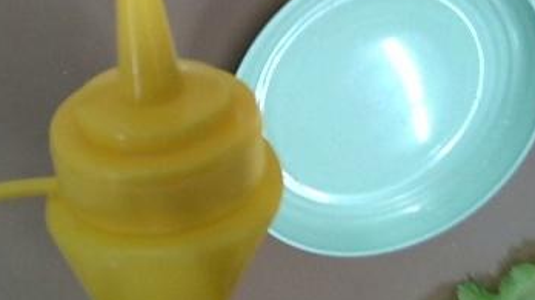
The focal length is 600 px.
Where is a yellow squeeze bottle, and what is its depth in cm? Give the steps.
Location: (160, 213)
Edges: (55, 165), (261, 236)
Apparent span = √((261 - 55)² + (236 - 165)²) = 218 px
Actual span ≈ 3.5 cm
Distance = focal length · actual span / apparent span = 600 · 3.5 / 218 = 9.6 cm
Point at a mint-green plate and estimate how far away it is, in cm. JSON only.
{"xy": [403, 76], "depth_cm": 34.8}
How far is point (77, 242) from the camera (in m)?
0.091
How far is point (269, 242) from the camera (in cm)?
39.9
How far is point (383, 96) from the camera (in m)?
0.352
